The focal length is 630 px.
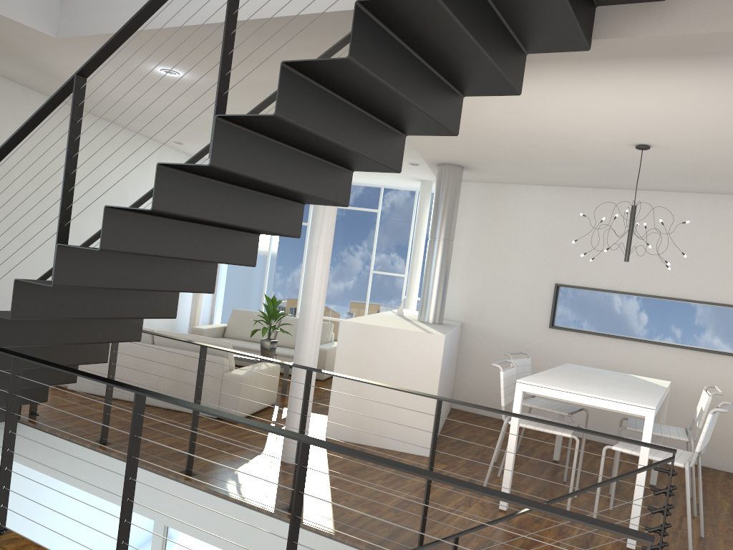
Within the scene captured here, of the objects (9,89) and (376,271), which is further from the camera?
(376,271)

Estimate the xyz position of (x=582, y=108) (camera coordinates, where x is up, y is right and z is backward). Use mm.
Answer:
(955, 1126, -3311)

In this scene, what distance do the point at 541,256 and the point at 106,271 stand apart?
4.14 meters

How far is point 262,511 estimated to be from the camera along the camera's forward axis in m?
3.09

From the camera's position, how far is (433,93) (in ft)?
7.89

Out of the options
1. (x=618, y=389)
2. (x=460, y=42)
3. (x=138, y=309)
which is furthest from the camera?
(x=618, y=389)

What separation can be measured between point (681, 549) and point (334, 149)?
2693mm

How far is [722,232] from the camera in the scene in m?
5.12

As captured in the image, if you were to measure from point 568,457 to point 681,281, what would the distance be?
204 centimetres

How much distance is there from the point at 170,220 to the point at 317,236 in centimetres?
127

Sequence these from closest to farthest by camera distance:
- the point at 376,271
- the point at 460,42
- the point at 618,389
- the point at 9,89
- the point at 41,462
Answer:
the point at 460,42 → the point at 618,389 → the point at 41,462 → the point at 9,89 → the point at 376,271

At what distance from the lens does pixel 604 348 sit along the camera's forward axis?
5.52 metres

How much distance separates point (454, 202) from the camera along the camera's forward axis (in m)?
5.38

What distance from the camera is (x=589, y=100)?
3.17 m

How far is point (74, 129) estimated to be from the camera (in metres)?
2.48

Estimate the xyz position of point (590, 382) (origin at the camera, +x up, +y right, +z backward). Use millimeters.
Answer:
(-539, 1323, -3753)

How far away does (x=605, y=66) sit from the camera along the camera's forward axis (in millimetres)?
2677

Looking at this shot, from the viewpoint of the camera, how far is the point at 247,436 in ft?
14.1

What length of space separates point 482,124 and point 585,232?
7.11ft

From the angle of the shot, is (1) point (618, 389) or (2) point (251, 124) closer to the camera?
(2) point (251, 124)

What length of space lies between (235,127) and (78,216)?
4.80m

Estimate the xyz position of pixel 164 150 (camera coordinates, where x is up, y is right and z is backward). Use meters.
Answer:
(1.70, -2.44, -7.68)

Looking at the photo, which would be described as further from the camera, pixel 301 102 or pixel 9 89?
pixel 9 89
